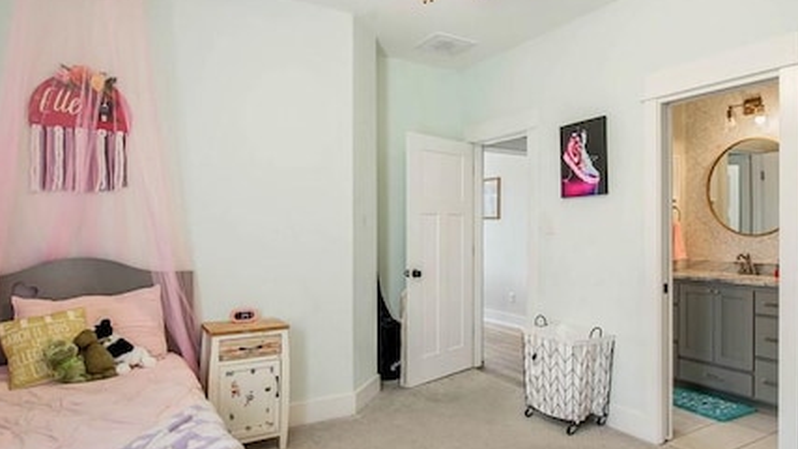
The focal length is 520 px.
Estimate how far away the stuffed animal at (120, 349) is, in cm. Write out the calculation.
Opposite edges: (99, 321), (153, 366)
Real size ≈ 34.0 cm
Size in the image = sqrt((153 - 99)^2 + (366 - 321)^2) = 70 px
Depth = focal length * real size / size in the image = 520 * 34.0 / 70 = 252.6 cm
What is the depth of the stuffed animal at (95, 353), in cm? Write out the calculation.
Opposite edges: (85, 329), (104, 378)
Real size ≈ 24.2 cm
Size in the image = sqrt((104 - 85)^2 + (378 - 329)^2) = 53 px
Depth = focal length * real size / size in the image = 520 * 24.2 / 53 = 237.4 cm
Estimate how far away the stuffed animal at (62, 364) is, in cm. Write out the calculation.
Opposite edges: (44, 362), (84, 362)
Real size ≈ 17.5 cm
Size in the image = 84 - 44 = 40 px
Depth = focal length * real size / size in the image = 520 * 17.5 / 40 = 227.5 cm
